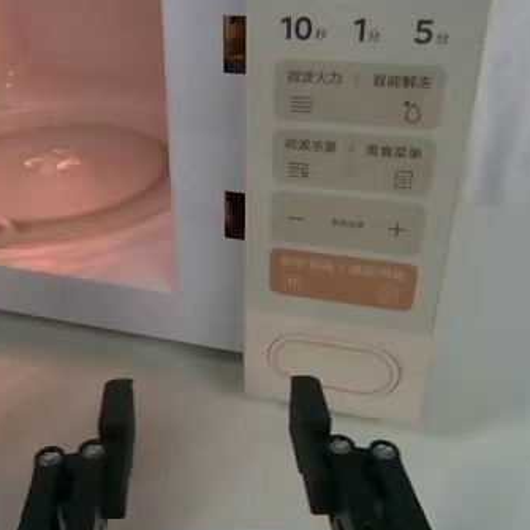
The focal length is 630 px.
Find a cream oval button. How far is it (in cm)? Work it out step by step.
Pixel: (347, 367)
Opposite edges: (269, 356), (399, 374)
Size in pixels = √((399 − 269)² + (374 − 356)²) = 131 px
Physical size ≈ 5.7 cm
Distance = focal length × physical size / size in pixels = 630 × 5.7 / 131 = 27.4 cm
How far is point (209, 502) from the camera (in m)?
0.268
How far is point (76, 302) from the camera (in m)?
0.324
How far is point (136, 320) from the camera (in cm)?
31.4
